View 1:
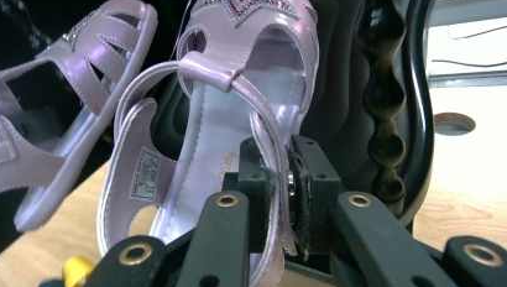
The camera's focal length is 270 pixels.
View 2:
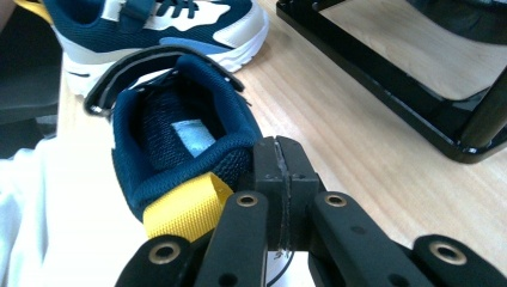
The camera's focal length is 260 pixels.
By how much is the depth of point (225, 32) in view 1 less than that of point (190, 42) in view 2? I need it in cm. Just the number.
15.1
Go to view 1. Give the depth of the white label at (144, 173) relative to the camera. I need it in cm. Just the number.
13.1
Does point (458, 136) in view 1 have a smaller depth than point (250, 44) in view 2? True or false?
False
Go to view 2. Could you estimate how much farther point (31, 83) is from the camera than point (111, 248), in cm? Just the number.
18.4
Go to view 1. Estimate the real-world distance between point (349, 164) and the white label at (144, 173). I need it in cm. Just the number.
12.2
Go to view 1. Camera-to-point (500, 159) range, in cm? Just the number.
26.7
